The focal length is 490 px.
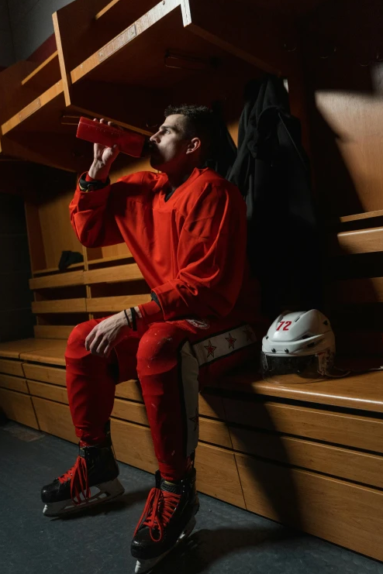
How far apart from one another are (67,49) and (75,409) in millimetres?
1658

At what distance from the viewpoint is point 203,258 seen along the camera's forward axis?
1.52 m

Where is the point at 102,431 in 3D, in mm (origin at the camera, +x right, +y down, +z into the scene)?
(-306, 500, 1680)

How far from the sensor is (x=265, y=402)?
4.76 feet

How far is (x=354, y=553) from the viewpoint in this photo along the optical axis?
50.5 inches

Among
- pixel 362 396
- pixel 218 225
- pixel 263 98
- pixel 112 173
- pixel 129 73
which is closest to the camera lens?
pixel 362 396

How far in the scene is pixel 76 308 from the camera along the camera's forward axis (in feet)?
10.6

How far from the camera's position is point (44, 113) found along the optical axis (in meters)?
2.67

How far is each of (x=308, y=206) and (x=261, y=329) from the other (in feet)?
1.56

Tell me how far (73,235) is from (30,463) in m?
1.69

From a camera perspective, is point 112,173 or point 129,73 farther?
point 112,173

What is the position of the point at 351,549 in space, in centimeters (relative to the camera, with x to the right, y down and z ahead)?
(42, 69, 128)

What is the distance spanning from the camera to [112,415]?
210cm

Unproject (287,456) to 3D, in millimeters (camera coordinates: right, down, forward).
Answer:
(276, 489, 1403)

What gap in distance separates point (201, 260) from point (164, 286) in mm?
139

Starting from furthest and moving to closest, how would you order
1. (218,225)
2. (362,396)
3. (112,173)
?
1. (112,173)
2. (218,225)
3. (362,396)

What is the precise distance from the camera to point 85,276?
3.09 meters

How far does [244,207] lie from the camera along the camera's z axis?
1.65 metres

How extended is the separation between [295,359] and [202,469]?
551 mm

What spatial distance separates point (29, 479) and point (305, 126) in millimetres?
1843

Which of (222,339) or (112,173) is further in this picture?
(112,173)

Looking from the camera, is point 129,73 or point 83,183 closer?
point 83,183

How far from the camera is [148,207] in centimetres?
190
